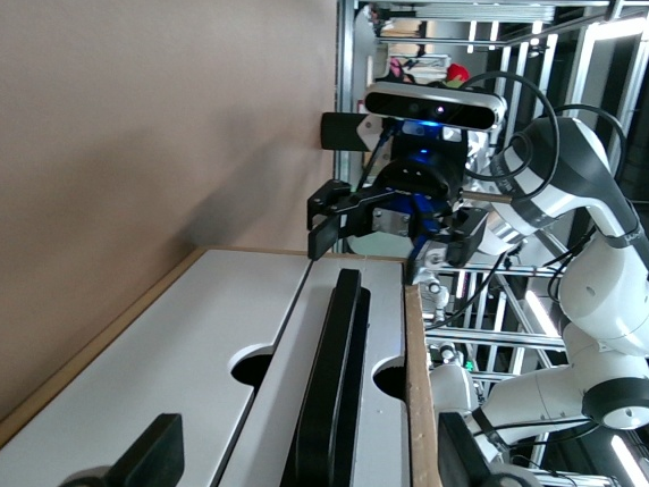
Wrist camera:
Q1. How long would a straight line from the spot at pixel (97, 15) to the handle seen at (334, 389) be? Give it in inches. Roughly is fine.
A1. 10 inches.

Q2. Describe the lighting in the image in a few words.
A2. Indoor, with bright tube lights

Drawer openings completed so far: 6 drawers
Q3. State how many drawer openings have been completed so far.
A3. 6 drawers

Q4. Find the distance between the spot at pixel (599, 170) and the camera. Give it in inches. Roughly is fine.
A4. 18 inches.

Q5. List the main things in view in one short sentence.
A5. A white robot arm with a black gripper and a camera, a white panel with black handles, metal framing and a plain beige surface are in view.

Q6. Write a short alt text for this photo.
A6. A white robot arm with a black gripper reaches toward white panels fitted with black handles.

